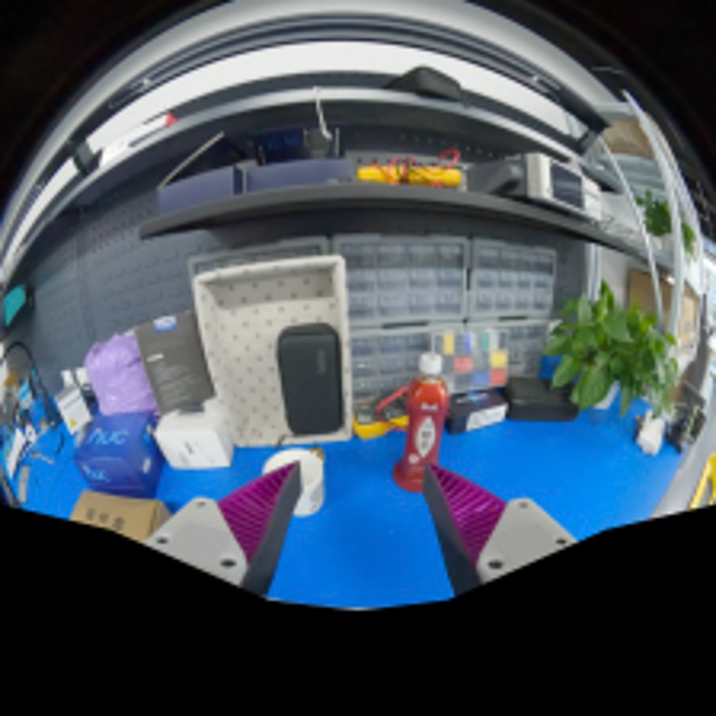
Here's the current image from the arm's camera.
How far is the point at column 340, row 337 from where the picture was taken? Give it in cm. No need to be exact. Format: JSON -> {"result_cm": 47}
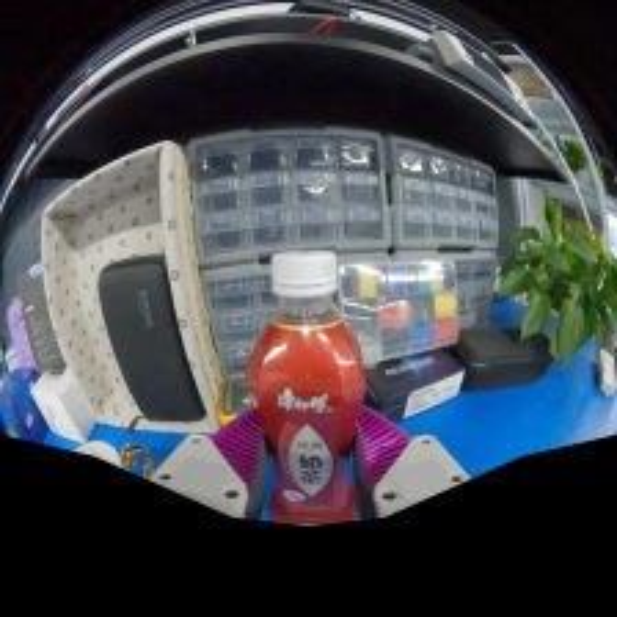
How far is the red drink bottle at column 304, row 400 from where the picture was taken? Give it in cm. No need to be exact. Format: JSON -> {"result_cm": 10}
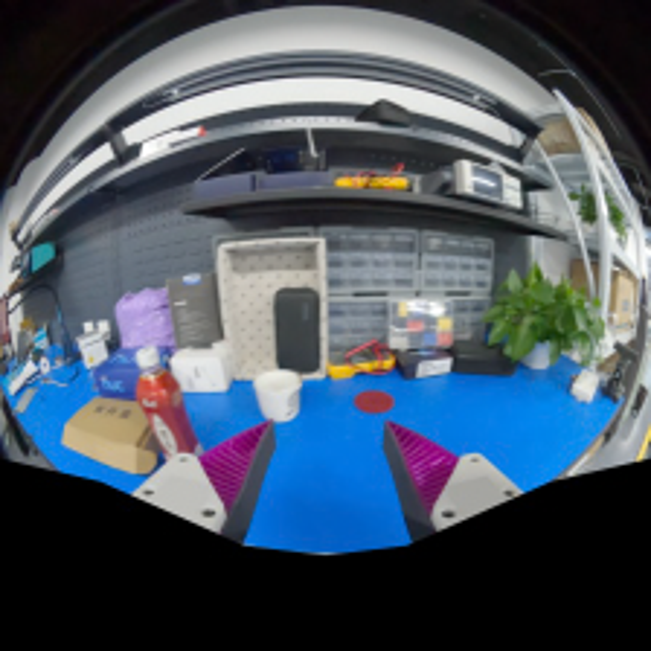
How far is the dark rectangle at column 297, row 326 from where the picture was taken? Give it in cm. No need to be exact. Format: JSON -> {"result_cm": 61}
